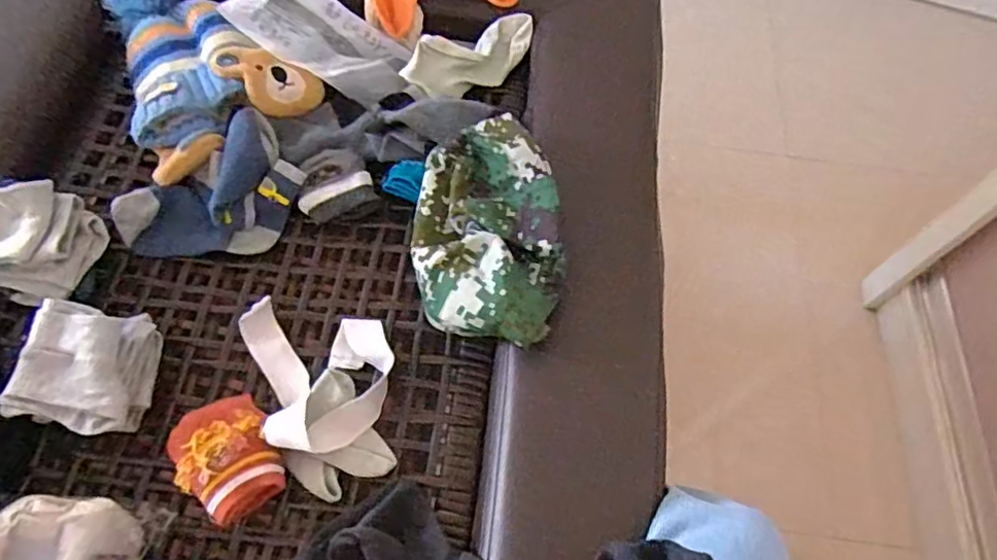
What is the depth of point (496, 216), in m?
0.541
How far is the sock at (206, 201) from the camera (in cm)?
62.9
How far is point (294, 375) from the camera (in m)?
0.544
